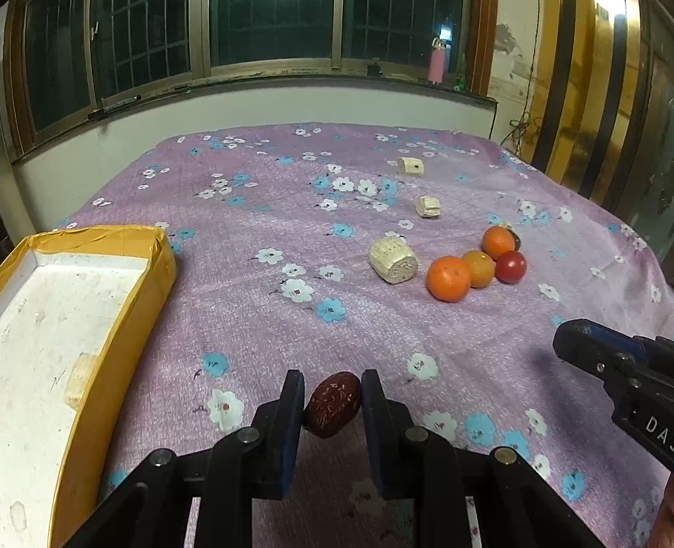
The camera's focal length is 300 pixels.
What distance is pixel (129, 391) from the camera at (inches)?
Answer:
Depth: 5.4in.
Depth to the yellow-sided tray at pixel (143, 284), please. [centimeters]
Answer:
Maybe 15.8cm.
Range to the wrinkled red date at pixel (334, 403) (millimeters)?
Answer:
Roughly 101mm from the viewpoint.
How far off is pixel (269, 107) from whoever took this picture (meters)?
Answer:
Approximately 1.083m.
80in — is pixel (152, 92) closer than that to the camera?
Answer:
Yep
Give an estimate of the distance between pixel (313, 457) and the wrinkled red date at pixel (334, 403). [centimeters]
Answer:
About 4.7cm.
